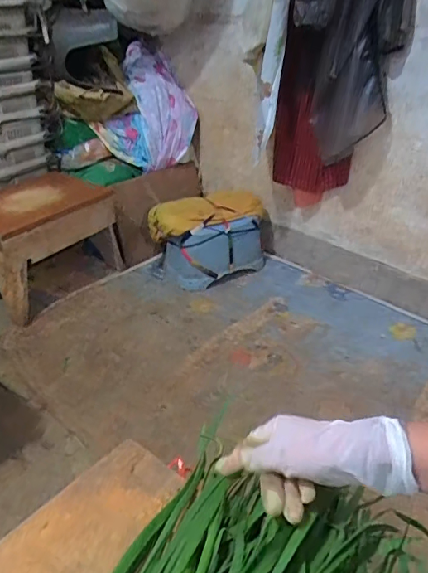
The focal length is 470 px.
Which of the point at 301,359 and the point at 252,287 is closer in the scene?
the point at 301,359

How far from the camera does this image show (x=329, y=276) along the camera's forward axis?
1510 mm

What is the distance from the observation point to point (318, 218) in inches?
57.83

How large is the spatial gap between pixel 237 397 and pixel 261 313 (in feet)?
1.054

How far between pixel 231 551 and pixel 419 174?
1080mm

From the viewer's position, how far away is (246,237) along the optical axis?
4.795 feet

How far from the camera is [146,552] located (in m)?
0.418

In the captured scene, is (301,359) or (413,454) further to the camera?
(301,359)

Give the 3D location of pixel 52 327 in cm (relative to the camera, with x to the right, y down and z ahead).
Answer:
(-46.0, 11.5, 134.7)

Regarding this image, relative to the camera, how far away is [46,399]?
3.672 ft

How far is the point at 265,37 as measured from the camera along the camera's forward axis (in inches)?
42.73

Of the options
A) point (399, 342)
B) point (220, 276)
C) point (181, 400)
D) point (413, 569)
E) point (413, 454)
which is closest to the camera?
point (413, 454)

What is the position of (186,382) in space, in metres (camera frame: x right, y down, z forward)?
(-0.069, 0.242, 1.190)

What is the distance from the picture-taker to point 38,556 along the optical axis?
0.410 meters

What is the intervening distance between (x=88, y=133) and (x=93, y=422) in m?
0.927

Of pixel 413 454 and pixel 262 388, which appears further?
pixel 262 388

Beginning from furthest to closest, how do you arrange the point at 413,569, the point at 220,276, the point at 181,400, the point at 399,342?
1. the point at 220,276
2. the point at 399,342
3. the point at 181,400
4. the point at 413,569

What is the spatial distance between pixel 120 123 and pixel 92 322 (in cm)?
63.2

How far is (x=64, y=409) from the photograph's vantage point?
43.39 inches

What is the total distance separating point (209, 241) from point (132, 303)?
30.2 cm

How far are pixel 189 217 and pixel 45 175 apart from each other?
0.511 m

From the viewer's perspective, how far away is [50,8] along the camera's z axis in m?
1.390

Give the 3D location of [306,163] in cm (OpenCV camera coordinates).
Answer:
(25.4, -33.5, 127.9)
